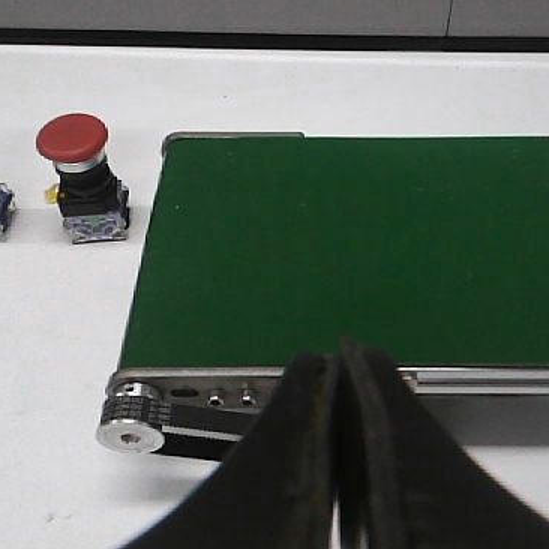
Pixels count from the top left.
[request] With a barrier placed midway between the red button near <80, 173> and the belt near <453, 242>, which side of it in the image, right or left, would the arm reach to grab the red button near <80, 173>?
[reply] left
[request] If we cropped this photo down to only its left half, would the end roller near <134, 429> still be in it?
[reply] yes
[request] If the robot grabbed the end roller near <134, 429> when it meant to grab the belt near <453, 242>, did it err to the left or right?
[reply] left
[request] If the image gets a direction arrow showing which way the gripper must move to reach the red button near <80, 173>, does it point right or left?
[reply] left
